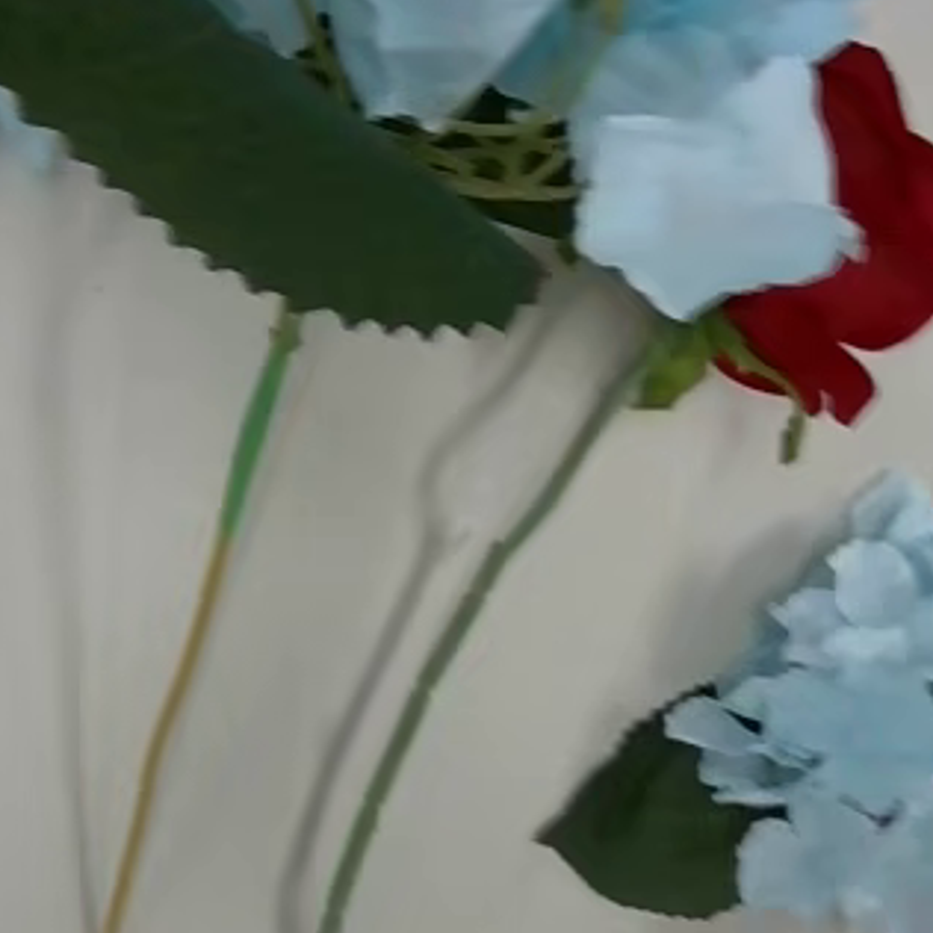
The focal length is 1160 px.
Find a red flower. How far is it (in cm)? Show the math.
Position in the image: (910, 205)
Edge pixels: (804, 399), (913, 134)
Apparent size = √((913 - 804)² + (399 - 134)²) = 287 px
True size ≈ 6.4 cm
Distance from the camera = focal length × true size / apparent size = 1160 × 6.4 / 287 = 25.9 cm
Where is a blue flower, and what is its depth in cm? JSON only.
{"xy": [842, 742], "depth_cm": 34.9}
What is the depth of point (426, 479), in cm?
29.2
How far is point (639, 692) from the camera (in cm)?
36.4
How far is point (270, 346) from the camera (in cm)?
25.6
